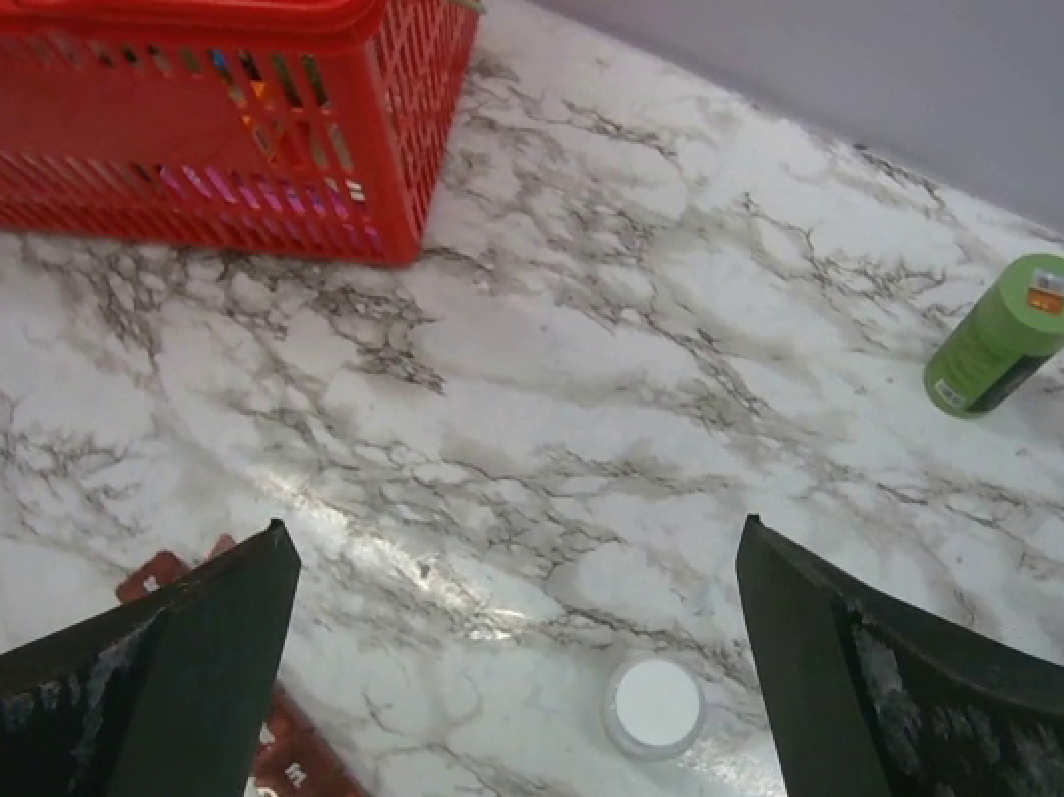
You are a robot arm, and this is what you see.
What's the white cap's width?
45 mm.
